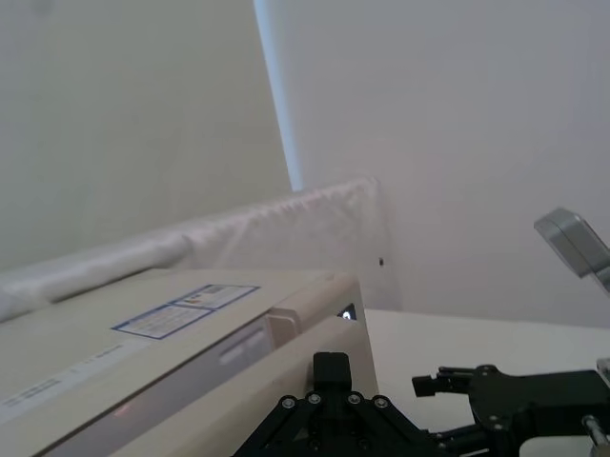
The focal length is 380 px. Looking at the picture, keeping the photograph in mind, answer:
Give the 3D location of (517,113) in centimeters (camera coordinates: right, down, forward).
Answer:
(39.1, -21.6, 70.3)

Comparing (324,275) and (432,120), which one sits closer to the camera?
(324,275)

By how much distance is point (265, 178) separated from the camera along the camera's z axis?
2.853 feet

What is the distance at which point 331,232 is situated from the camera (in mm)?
767

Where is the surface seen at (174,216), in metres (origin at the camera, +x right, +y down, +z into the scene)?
(-0.233, -0.021, 0.660)

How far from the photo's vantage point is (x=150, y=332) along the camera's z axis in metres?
0.24

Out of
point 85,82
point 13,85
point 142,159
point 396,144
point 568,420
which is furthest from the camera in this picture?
point 396,144

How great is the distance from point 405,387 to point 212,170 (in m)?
0.51

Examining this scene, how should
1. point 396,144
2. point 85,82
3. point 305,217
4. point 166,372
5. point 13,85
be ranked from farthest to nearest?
point 396,144, point 305,217, point 85,82, point 13,85, point 166,372

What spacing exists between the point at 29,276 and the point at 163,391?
0.28 m

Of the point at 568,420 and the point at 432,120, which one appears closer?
the point at 568,420

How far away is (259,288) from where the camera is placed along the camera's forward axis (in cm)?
29.5

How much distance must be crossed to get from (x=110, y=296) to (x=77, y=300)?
0.04 m

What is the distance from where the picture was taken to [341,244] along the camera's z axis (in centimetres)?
79.2

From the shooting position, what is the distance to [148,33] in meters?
0.63

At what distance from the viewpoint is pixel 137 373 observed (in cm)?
18.7

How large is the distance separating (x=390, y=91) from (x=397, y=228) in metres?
0.30

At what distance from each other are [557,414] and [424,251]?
1.986ft

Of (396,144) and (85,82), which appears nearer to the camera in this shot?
(85,82)

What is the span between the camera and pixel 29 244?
476mm

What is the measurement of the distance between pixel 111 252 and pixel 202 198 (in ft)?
0.97

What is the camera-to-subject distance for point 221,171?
2.483 ft

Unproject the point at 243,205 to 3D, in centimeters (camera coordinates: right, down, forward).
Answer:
(-13.8, -5.0, 80.4)
